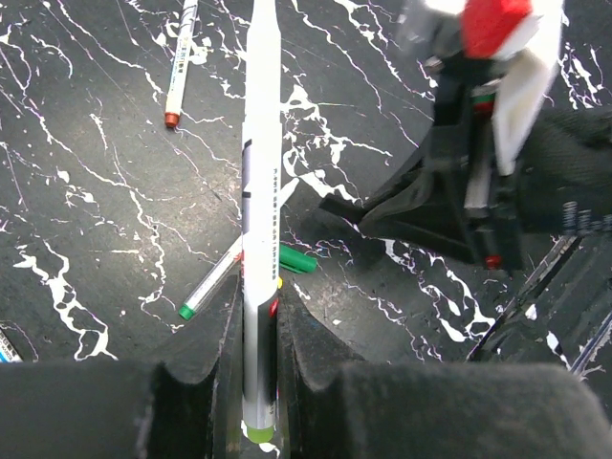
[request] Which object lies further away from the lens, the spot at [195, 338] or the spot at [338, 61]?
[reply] the spot at [338, 61]
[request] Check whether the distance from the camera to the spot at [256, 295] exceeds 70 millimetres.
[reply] yep
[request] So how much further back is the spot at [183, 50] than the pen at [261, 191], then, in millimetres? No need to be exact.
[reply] approx. 195 millimetres
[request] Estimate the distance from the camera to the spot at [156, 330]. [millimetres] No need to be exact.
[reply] approx. 269 millimetres
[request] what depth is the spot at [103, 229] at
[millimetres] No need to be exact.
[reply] approx. 268 millimetres
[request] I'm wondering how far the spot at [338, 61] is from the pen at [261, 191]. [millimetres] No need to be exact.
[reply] approx. 273 millimetres
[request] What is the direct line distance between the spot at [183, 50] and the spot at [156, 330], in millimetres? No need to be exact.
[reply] approx. 202 millimetres
